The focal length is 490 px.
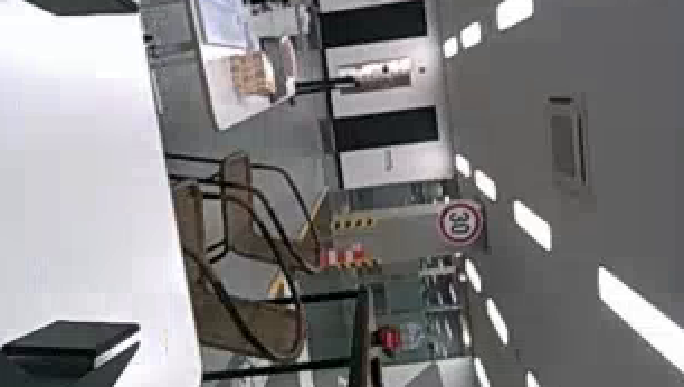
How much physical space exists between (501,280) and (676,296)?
4405 millimetres

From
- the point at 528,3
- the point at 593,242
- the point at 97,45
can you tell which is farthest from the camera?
the point at 528,3

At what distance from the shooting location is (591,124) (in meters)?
3.602

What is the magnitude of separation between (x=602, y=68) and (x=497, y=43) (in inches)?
107.61

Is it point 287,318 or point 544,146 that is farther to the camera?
point 544,146

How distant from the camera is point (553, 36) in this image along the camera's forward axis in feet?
13.416

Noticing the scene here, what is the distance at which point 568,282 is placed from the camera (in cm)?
455.1

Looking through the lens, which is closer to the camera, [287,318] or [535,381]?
[287,318]

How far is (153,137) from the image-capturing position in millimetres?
593

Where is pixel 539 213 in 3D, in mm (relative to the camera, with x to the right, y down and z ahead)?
(2115, 213, 5106)

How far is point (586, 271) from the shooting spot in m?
4.077

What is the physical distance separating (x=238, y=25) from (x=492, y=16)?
17.274 ft

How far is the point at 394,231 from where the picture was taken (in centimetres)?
806.4

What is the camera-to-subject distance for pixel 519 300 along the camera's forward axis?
6.283 meters

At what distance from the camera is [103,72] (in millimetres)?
505

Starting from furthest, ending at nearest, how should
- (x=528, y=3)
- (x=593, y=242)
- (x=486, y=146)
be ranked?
(x=486, y=146) > (x=528, y=3) > (x=593, y=242)

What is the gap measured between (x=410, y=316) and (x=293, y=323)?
29.471 feet

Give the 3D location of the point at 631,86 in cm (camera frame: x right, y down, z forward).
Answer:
(183.5, -67.9, 294.7)

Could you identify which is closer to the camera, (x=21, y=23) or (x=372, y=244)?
(x=21, y=23)

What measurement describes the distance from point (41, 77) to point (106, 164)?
0.109m

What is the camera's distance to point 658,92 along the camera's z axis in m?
2.669

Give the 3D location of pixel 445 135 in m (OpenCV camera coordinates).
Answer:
(2.071, -1.160, 9.518)

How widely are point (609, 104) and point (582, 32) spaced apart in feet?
2.133
